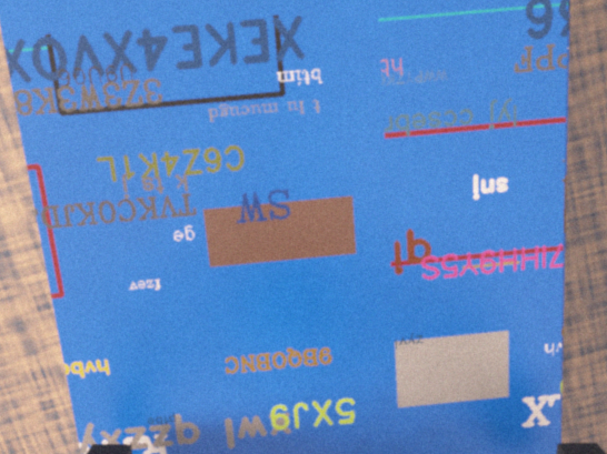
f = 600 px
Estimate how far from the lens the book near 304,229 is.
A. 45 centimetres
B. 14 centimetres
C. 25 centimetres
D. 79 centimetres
B
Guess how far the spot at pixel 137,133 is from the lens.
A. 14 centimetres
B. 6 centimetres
A
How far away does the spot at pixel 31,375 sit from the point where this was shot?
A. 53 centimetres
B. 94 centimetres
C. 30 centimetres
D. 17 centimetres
D
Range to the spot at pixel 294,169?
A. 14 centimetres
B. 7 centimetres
A
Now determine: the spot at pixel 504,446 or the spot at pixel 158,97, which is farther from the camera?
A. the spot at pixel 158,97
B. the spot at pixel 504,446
B
